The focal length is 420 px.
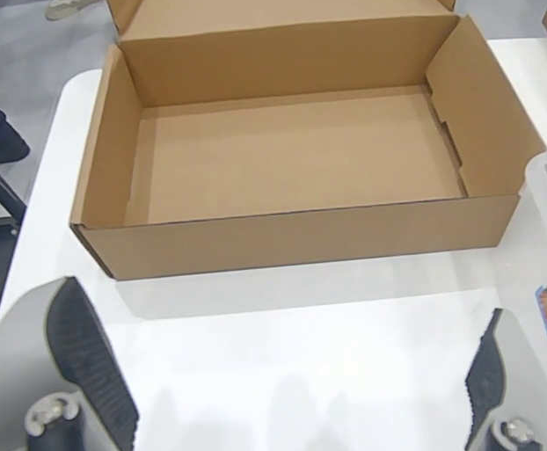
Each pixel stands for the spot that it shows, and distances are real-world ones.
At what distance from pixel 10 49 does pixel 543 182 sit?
69.59 inches

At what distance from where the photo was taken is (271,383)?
0.871 feet

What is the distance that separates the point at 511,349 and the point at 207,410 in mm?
206

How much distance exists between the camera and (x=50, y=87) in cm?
138.9

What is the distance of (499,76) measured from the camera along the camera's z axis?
33.8 centimetres

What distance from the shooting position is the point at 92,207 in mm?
288

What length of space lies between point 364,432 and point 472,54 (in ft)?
1.043

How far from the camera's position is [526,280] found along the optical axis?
258mm

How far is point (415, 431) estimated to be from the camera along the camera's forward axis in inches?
9.64

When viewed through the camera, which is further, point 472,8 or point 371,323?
point 472,8

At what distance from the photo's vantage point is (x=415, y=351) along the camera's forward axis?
10.85 inches

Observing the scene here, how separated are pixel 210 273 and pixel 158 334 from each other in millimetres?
59

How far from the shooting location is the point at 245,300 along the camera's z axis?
302 millimetres

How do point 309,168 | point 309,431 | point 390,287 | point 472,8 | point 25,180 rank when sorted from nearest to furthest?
point 309,431 < point 390,287 < point 309,168 < point 25,180 < point 472,8

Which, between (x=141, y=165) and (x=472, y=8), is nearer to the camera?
(x=141, y=165)

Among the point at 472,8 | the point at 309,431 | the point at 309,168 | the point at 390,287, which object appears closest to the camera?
the point at 309,431

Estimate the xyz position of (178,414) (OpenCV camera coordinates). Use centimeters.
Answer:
(-6.1, 12.1, 25.6)

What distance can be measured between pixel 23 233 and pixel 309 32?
302 mm

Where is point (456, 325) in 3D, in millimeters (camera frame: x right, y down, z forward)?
(128, 69, 285)

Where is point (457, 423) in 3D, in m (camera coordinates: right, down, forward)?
(0.116, 0.123, 0.247)

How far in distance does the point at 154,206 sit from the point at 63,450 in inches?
11.85

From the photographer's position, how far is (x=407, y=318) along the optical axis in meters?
0.290
